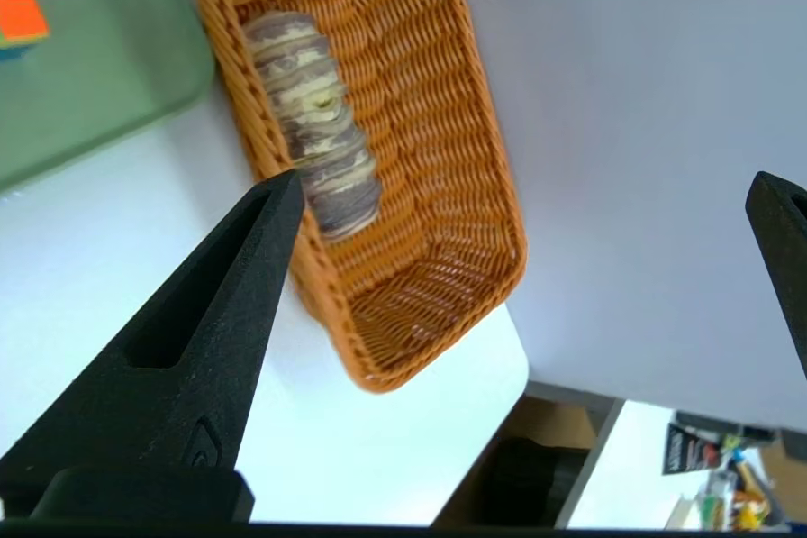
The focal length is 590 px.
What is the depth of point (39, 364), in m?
0.30
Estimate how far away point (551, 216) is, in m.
0.50
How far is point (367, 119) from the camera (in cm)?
45.5
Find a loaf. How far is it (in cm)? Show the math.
Location: (314, 123)
Opposite edges: (274, 11), (360, 231)
Size in the image = sqrt((360 - 274)**2 + (231 - 11)**2) = 236 px
Physical size ~ 15.0 cm
Distance from the camera = focal length * physical size / size in the image = 590 * 15.0 / 236 = 37.5 cm
